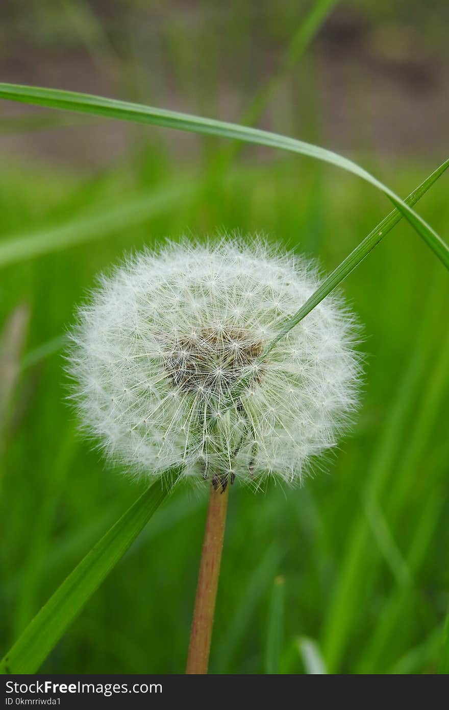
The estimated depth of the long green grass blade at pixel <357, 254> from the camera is 16.5 cm.
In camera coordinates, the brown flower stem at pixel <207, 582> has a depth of 17.6 cm.
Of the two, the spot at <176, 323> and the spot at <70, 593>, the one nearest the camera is the spot at <70, 593>.
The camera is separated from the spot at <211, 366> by 19.1 cm.
